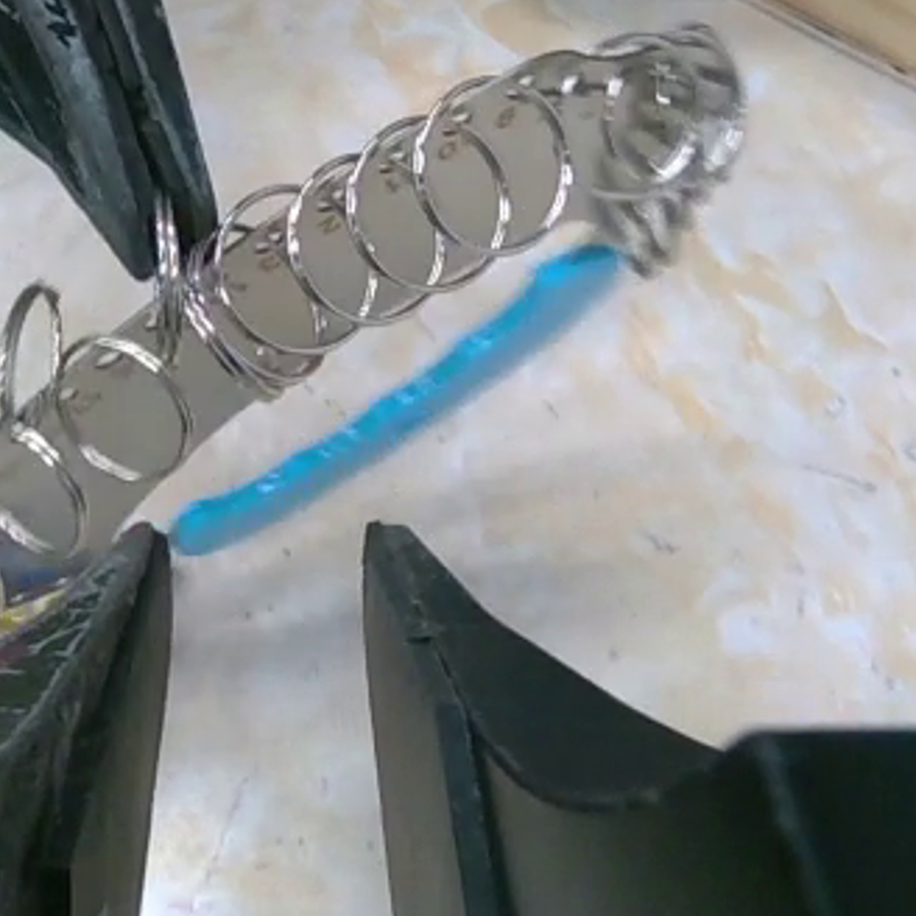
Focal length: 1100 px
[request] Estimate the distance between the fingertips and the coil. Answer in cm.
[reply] Roughly 7.2 cm.
